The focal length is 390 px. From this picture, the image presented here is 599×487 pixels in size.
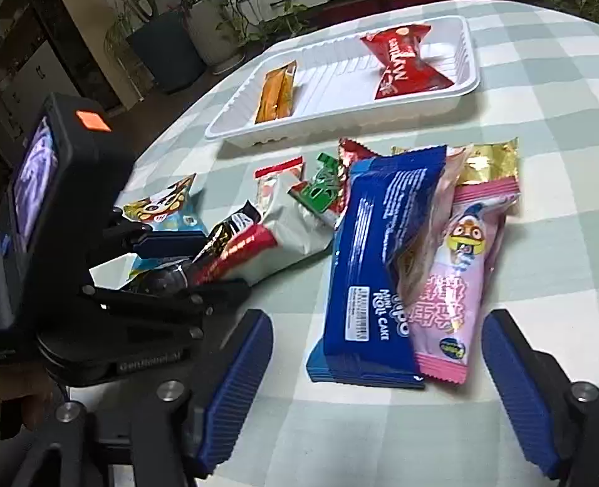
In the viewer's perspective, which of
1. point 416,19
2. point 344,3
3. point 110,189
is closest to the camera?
point 110,189

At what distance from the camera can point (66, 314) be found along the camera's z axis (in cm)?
15.1

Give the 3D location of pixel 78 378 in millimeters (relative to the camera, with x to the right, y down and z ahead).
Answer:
(-109, 65, 155)

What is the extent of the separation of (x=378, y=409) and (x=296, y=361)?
56 mm

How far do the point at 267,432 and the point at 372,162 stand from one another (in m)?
0.16

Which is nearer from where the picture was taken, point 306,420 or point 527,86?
point 306,420

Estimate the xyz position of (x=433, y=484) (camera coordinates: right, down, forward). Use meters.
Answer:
(0.052, 0.106, 0.135)

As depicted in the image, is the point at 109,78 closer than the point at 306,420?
No

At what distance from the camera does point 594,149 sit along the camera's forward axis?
19.9 cm

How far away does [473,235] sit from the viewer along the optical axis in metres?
0.17

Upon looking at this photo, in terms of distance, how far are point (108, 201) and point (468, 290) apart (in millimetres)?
153

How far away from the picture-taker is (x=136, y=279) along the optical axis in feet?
0.85

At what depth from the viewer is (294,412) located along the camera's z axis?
0.19 meters

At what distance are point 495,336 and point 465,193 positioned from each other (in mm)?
119

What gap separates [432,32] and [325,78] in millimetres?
142

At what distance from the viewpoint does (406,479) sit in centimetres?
14.2

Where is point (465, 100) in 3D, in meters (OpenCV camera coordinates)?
(0.141, -0.125, 0.294)

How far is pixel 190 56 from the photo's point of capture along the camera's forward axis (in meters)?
2.23

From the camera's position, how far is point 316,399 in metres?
0.19

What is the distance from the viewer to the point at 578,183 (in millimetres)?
190

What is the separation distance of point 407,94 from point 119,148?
0.23 meters

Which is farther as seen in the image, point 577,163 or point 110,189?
point 577,163

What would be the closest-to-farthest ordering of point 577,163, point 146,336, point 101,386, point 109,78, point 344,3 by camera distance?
point 146,336 → point 577,163 → point 101,386 → point 344,3 → point 109,78
